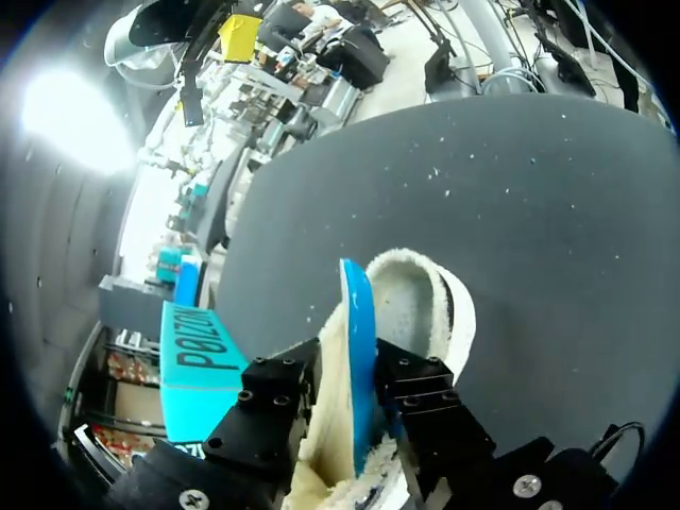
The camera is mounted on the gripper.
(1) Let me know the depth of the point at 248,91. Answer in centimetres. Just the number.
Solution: 263.4
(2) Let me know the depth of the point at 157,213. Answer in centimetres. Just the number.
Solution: 348.9
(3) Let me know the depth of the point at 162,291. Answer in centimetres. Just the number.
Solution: 124.1
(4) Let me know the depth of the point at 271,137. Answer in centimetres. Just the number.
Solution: 256.5
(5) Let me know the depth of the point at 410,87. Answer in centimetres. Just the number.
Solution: 126.1
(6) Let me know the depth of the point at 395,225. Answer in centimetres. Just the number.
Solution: 19.1
